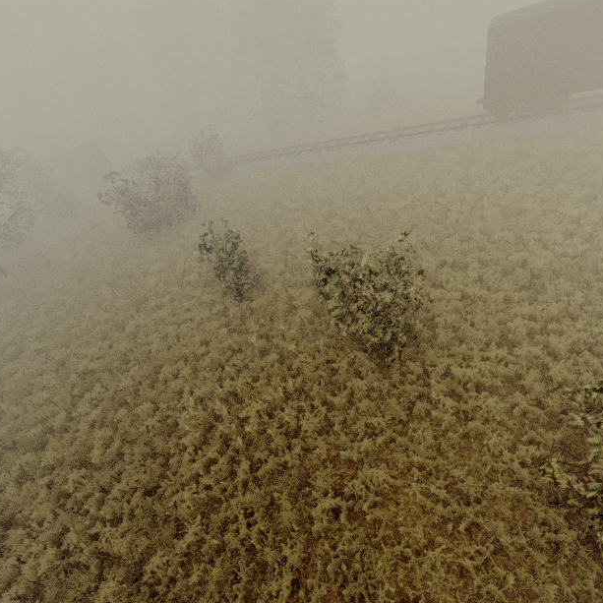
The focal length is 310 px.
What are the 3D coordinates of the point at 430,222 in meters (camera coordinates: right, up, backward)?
(5.68, 3.47, -13.91)

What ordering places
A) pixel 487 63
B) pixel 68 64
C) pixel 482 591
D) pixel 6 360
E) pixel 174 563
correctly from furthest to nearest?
1. pixel 68 64
2. pixel 487 63
3. pixel 6 360
4. pixel 174 563
5. pixel 482 591

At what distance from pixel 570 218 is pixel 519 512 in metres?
10.6

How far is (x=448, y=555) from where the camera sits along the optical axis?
5629 millimetres

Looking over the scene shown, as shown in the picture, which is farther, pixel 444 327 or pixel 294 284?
pixel 294 284

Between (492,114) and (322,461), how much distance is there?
20902 mm

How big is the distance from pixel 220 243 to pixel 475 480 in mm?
10778

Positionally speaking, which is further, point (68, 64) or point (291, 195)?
point (68, 64)

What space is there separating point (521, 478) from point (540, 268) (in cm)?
690

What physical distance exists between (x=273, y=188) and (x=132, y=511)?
20.6 meters

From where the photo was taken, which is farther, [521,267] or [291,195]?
[291,195]

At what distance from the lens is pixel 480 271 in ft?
35.5

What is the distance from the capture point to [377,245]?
1412cm

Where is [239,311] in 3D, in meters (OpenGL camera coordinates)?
(-2.56, -0.41, -12.94)

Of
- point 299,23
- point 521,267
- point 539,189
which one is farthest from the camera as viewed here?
point 299,23

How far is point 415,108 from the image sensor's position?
27800 mm

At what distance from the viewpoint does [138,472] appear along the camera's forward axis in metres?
9.08

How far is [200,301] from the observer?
14911 mm

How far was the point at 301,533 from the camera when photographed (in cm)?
689

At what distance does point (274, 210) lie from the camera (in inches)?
818

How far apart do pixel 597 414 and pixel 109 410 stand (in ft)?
44.0

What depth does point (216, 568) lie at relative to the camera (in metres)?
6.34
